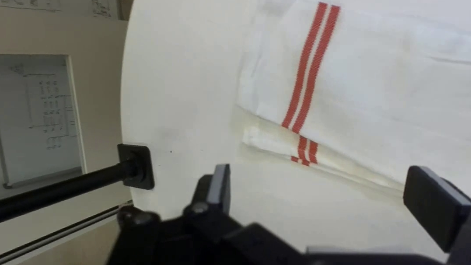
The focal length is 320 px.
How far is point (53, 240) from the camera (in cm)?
122.8
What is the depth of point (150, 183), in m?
0.525
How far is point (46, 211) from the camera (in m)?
1.202
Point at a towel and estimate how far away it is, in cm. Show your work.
Position in the image: (396, 92)
Edge pixels: (380, 185), (413, 19)
Size in the image = √((413 − 380)² + (185 − 19)²) = 169 px
Actual size ≈ 16.2 cm
Depth = focal length × actual size ÷ size in the image = 320 × 16.2 ÷ 169 = 30.7 cm
